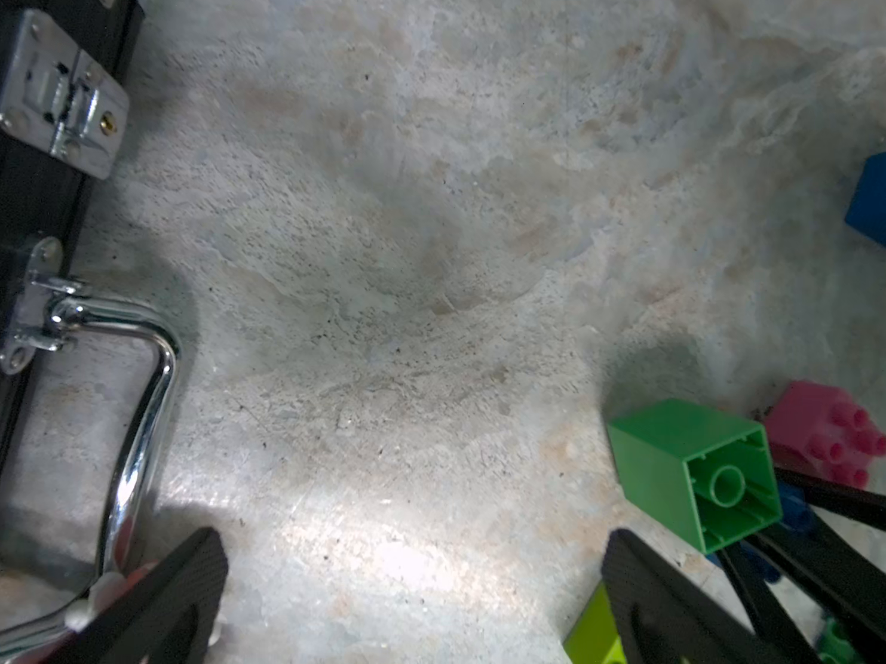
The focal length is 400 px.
[request] On which side should I place a label so it stays clear of the pink brick at column 824, row 438, right or left?
1: left 2: right
[reply] 1
[request] If this photo were rotated a quarter turn clockwise, which part would the pink brick at column 824, row 438 end up in, top or bottom?
1: top 2: bottom
[reply] 2
[request] To centre the green lego brick at column 693, row 458 in the frame, would a left or right pan of the camera help?
1: right 2: left
[reply] 1
